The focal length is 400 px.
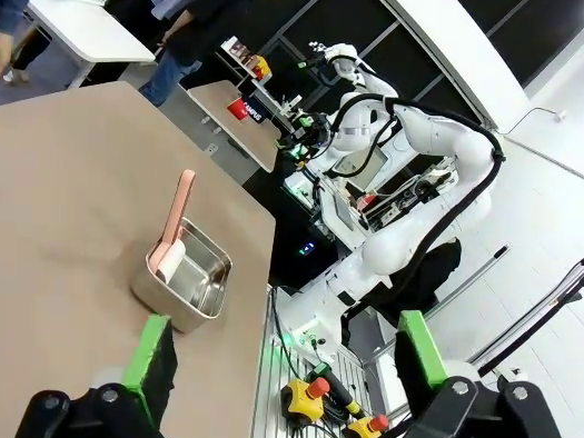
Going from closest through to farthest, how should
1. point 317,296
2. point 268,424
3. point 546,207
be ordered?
point 268,424
point 317,296
point 546,207

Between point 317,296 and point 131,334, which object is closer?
point 131,334

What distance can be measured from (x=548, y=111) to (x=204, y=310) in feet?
14.46

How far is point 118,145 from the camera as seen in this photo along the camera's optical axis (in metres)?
0.75

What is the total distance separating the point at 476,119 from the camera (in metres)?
4.45

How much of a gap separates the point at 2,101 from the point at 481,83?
14.755 ft

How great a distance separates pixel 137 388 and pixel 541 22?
5404mm

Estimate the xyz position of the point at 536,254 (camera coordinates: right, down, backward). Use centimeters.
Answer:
(178.4, 26.2, -257.3)

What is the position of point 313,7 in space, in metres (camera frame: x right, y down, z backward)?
(0.250, -2.372, -4.111)

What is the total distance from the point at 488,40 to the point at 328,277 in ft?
13.78

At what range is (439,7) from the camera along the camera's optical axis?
12.531 ft

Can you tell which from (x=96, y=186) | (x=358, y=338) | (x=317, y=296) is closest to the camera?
(x=96, y=186)

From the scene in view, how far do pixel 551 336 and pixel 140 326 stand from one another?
2.31m

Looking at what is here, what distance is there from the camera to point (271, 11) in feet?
13.60

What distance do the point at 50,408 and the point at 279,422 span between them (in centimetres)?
78.1

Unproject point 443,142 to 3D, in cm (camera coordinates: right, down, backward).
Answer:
(38.1, -19.0, -95.8)

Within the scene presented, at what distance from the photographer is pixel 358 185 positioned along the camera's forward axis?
10.712 ft

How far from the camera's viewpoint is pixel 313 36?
4239mm

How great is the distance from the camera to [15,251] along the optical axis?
1.274ft

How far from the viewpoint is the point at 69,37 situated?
3.107ft

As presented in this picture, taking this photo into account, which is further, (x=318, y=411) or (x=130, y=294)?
(x=318, y=411)

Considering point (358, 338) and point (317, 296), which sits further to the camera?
point (358, 338)

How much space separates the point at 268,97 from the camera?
3982mm
